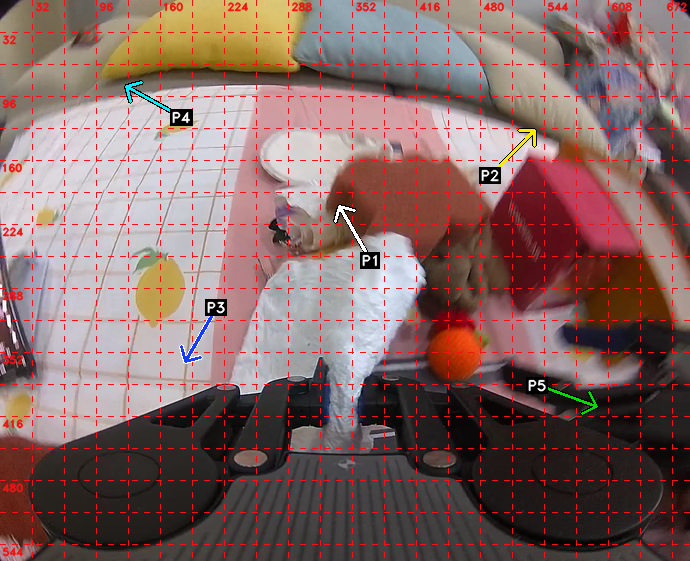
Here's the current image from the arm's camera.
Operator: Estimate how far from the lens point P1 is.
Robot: Roughly 0.222 m.
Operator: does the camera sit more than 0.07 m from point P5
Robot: yes
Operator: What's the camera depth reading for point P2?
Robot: Looks like 0.595 m.
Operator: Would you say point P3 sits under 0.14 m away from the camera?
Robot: no
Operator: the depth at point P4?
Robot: Roughly 0.440 m.
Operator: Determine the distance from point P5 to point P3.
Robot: Looks like 0.256 m.
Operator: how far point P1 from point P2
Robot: Estimated: 0.662 m.
